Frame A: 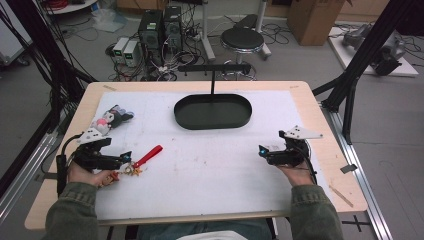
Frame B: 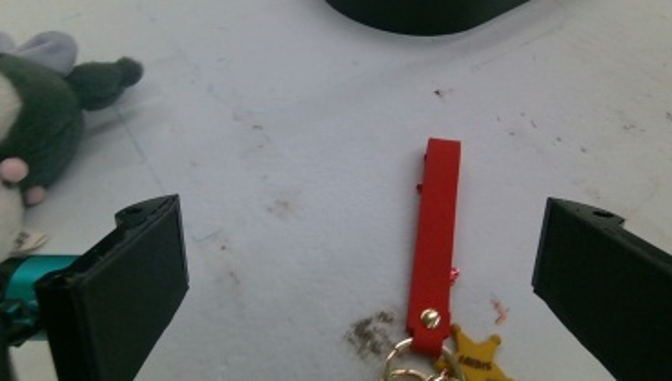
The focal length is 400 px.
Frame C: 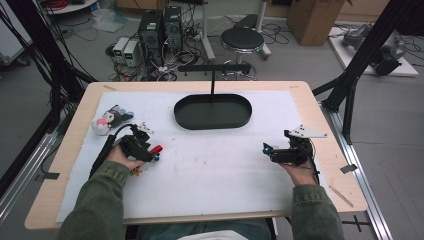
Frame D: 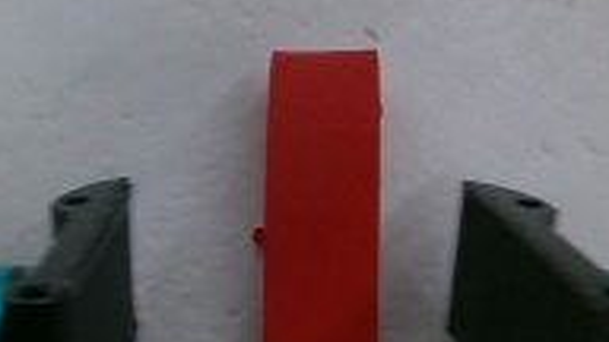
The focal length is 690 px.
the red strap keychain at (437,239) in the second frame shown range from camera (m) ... 0.18
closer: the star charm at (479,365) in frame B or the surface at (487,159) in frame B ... star charm at (479,365) in frame B
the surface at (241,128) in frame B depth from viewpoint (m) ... 0.22
